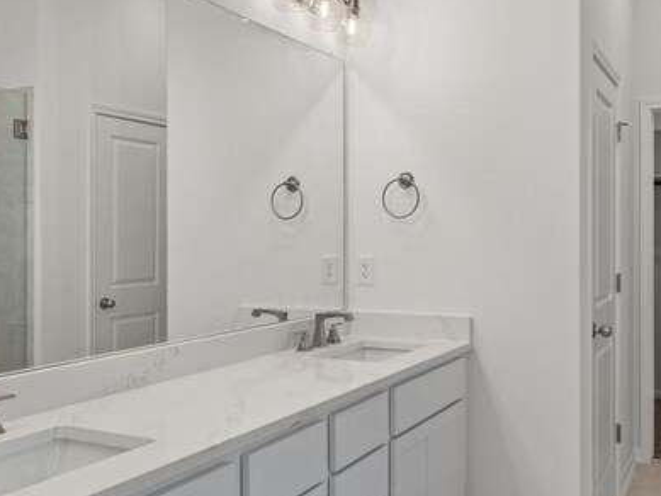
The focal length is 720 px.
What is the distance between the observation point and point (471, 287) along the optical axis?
9.16 ft

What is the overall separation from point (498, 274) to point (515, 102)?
66cm

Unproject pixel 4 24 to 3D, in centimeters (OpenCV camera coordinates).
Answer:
(-75, -52, 176)

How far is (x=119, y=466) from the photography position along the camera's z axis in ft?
4.44

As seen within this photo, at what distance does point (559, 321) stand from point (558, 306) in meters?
0.06

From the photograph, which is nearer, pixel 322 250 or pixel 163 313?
pixel 163 313

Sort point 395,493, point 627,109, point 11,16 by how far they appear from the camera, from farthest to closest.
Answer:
point 627,109 > point 395,493 > point 11,16

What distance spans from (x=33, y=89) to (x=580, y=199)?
5.90 ft

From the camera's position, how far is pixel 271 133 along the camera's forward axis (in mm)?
2719

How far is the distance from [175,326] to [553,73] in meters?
1.61

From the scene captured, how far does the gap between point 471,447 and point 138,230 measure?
152 centimetres

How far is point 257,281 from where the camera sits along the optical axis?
8.66 ft

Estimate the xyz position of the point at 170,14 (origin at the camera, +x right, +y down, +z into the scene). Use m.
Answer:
(-0.48, -0.71, 2.25)

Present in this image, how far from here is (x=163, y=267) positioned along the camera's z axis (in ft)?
7.33

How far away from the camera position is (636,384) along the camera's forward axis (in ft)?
12.8

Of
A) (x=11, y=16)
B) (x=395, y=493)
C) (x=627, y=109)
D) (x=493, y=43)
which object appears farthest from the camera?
(x=627, y=109)

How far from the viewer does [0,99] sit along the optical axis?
69.1 inches

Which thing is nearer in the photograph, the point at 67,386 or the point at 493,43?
the point at 67,386

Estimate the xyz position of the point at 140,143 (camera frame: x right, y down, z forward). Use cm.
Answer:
(-54, -30, 215)

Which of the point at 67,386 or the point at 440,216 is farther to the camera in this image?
the point at 440,216

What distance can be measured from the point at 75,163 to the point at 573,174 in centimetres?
167

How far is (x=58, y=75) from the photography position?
1899 mm

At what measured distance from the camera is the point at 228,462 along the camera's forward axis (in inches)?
61.3
